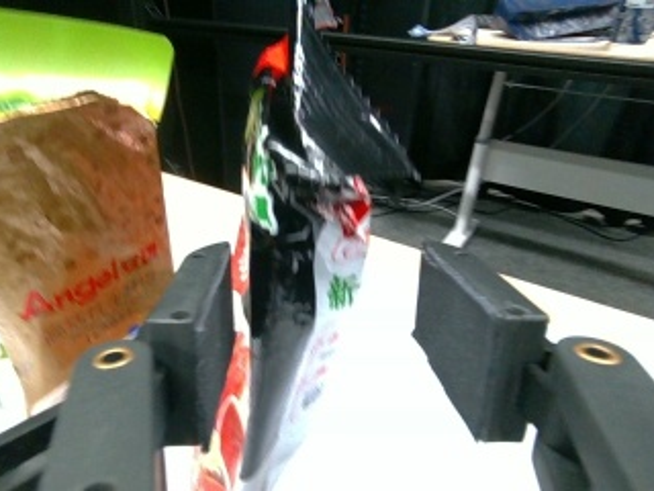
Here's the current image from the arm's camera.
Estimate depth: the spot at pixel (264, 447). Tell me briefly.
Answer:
Around 12.0 cm.
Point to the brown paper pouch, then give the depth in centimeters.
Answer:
(54, 246), 16.5 cm
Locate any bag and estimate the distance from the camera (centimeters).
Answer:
(299, 297), 9.0 cm
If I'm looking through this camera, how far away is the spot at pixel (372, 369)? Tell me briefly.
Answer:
About 29.3 cm from the camera.
